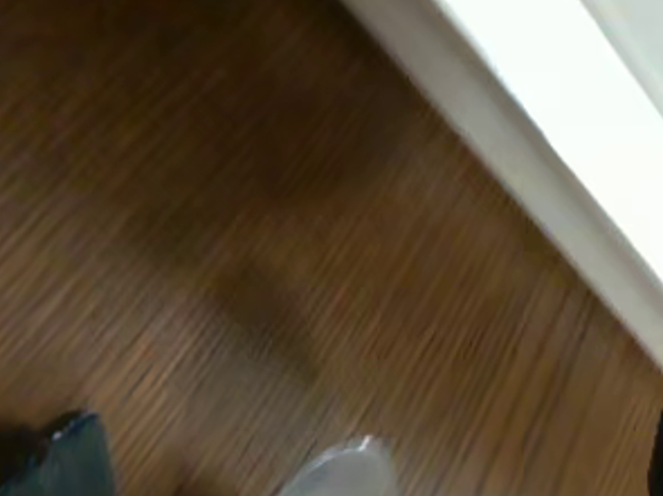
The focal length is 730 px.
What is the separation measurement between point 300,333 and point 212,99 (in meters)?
0.041

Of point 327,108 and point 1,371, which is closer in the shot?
point 1,371

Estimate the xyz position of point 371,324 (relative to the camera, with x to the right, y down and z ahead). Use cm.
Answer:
(0.7, 1.3, 13.1)

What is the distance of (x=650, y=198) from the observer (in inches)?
3.68

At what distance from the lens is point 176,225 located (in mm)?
112

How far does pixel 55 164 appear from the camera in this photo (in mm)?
102

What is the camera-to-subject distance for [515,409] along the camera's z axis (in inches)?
5.90

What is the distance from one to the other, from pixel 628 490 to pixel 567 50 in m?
0.123

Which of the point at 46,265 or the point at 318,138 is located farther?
the point at 318,138

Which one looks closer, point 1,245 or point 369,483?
point 1,245

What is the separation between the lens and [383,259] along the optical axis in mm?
132

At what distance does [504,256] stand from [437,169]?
25mm

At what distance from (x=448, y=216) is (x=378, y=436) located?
1.69 inches

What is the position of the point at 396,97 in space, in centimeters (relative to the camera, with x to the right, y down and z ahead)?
(1.2, -2.8, 13.5)

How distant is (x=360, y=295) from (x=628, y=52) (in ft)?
0.309

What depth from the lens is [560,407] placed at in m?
0.157

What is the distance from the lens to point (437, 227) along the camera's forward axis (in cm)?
13.9

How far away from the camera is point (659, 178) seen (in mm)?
95

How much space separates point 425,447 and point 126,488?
0.179 feet

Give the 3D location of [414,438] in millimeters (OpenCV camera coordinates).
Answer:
(15, 35, 135)

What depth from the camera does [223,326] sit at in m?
0.115
